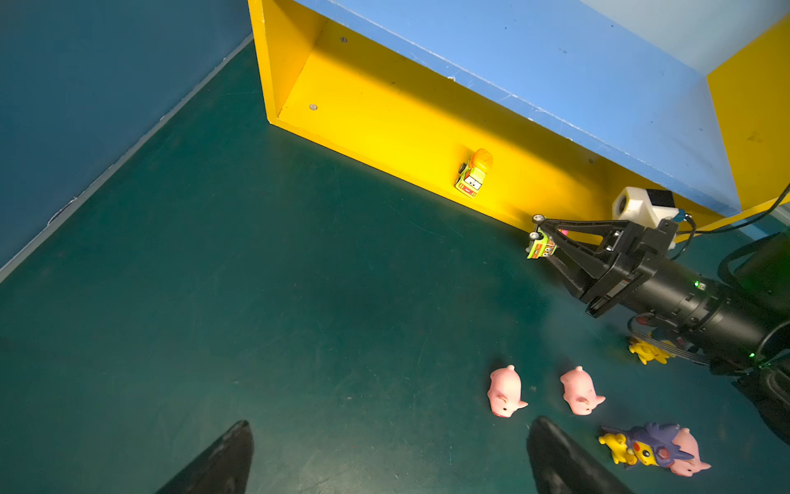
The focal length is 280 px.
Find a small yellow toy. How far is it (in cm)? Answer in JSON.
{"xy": [473, 172], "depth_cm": 33.0}
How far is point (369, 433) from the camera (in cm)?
25.8
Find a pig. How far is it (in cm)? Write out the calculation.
Pixel: (506, 381)
Endpoints: (489, 397), (520, 387)
Apparent size = √((520 − 489)² + (397 − 387)²) = 33 px
True size ≈ 3.4 cm
Depth = focal length × true size / apparent size = 280 × 3.4 / 33 = 28.8 cm
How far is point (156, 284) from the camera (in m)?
0.25
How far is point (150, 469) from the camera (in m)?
0.21
